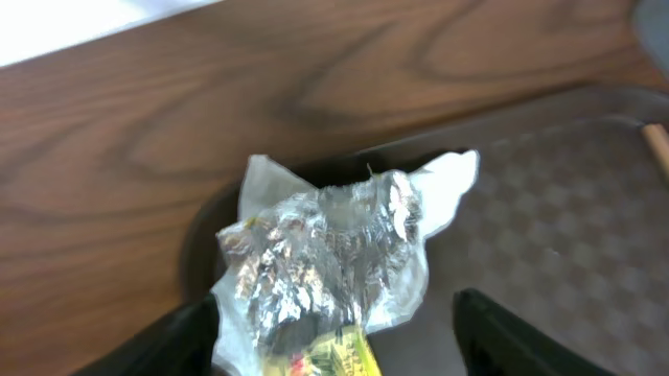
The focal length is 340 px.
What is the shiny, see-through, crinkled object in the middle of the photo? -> It looks like a crumpled clear plastic wrapper.
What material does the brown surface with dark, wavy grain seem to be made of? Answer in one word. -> Wood
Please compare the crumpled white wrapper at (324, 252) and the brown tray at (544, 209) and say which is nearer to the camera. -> crumpled white wrapper
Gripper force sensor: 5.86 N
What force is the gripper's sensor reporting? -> 5.86 N
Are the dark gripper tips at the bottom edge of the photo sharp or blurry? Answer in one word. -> Blurry
